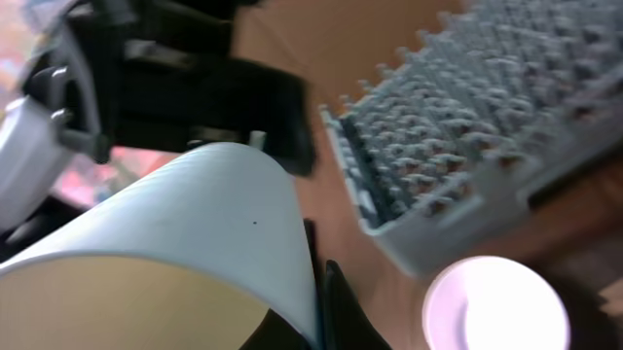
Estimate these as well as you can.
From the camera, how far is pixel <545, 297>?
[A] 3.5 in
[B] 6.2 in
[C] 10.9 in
C
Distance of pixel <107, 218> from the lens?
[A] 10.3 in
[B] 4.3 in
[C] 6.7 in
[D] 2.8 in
D
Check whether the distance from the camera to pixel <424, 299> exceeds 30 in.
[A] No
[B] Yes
A
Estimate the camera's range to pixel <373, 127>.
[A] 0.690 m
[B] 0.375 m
A
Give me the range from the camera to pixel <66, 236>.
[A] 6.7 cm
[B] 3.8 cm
A
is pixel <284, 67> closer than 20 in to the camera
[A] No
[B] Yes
A
